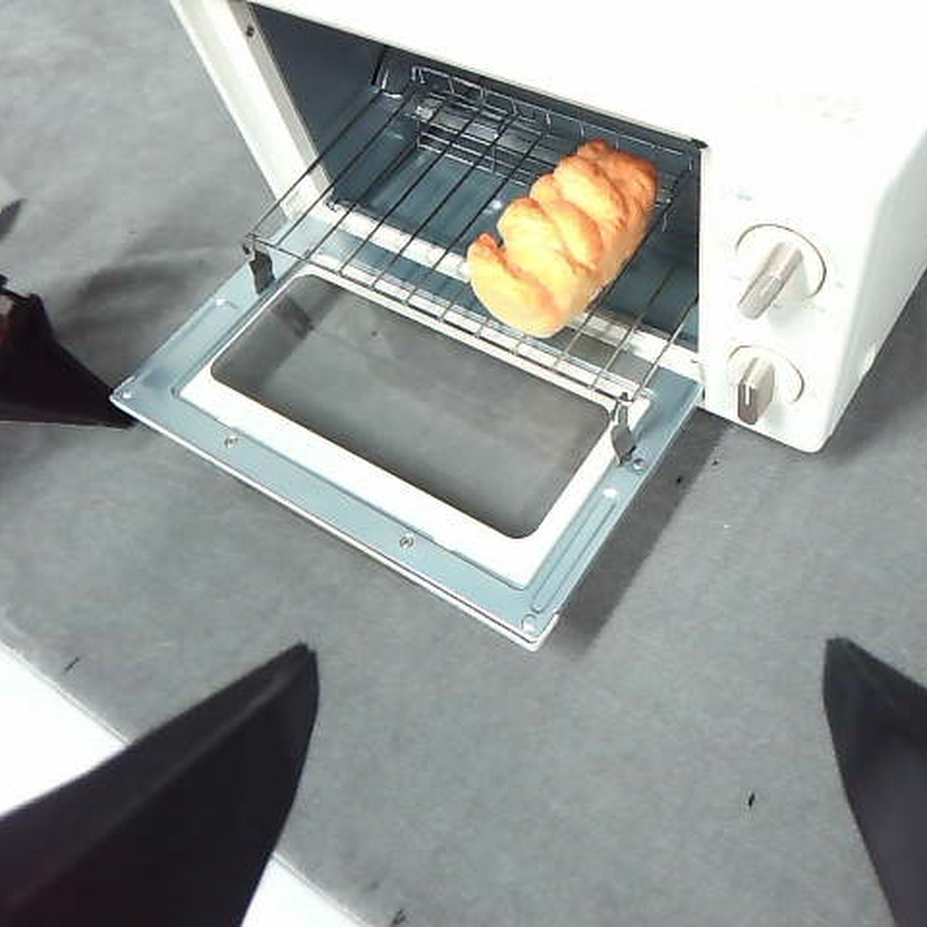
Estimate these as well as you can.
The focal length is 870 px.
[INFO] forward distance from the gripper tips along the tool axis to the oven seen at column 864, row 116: 22.3 centimeters
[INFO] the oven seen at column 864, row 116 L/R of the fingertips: right
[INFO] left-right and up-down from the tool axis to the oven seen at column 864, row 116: right by 10.2 centimeters, up by 7.4 centimeters
